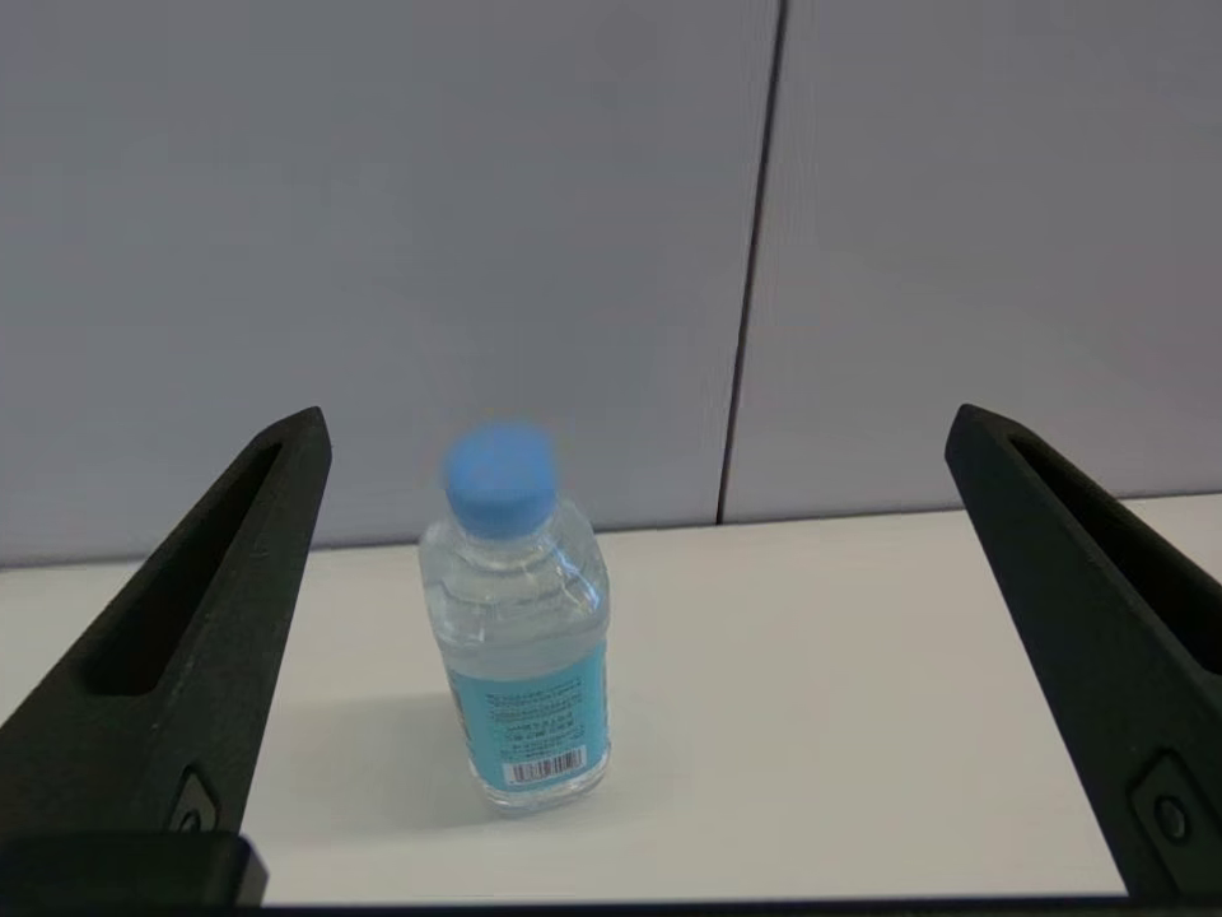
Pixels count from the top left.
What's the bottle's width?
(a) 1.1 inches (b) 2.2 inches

(b)

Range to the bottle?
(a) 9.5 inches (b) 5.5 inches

(a)

